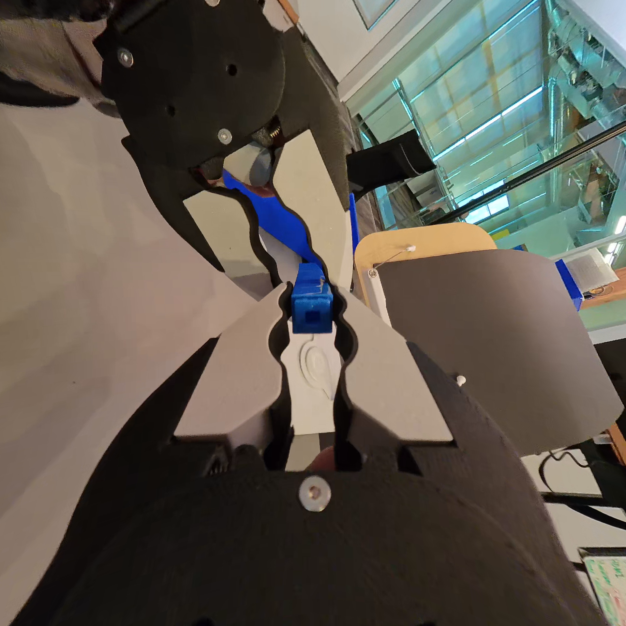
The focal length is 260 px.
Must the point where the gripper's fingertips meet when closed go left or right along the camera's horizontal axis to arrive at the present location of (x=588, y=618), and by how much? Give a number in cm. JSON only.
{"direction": "right", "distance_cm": 4.1}

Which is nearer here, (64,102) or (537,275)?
(64,102)

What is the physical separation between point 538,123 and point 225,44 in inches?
289.90

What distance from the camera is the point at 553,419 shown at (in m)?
0.348

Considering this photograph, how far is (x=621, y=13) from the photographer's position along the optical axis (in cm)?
224.3

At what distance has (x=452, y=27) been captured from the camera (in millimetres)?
3640

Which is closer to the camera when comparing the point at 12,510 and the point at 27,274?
the point at 12,510

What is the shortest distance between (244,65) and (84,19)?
57 millimetres

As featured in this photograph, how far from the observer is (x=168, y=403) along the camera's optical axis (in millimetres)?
71

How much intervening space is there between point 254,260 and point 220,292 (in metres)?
0.257

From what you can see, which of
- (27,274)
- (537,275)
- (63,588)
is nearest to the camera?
(63,588)

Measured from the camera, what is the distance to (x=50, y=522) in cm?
19.4

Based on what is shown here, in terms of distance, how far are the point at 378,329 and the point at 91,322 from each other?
0.285 metres

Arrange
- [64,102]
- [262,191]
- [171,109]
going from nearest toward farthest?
[171,109], [262,191], [64,102]

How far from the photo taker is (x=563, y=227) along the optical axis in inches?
175.04

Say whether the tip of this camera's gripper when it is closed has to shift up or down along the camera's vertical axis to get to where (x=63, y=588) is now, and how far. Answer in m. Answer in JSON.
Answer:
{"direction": "down", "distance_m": 0.058}

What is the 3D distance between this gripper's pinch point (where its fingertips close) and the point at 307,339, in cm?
34.2

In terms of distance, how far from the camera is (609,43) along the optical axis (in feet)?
7.626

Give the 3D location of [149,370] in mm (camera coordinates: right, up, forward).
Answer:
(-173, -61, 278)

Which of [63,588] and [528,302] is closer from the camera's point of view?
[63,588]

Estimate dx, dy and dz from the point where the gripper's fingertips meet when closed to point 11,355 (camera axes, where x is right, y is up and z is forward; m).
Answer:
(-0.239, -0.048, 0.055)

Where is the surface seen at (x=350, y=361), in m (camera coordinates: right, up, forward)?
(0.012, -0.016, 0.086)

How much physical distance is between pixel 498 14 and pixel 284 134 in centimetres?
604.1

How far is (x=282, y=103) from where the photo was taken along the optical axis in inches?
4.48

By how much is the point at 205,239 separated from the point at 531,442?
1.431 feet

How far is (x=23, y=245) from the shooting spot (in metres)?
0.235

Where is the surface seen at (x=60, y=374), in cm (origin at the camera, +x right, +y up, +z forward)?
(-21.7, -5.3, 22.6)
